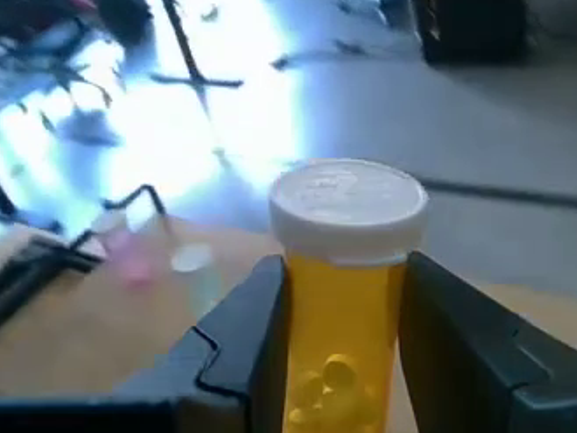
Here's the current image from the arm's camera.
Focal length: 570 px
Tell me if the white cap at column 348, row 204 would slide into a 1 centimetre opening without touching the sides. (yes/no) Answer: No.
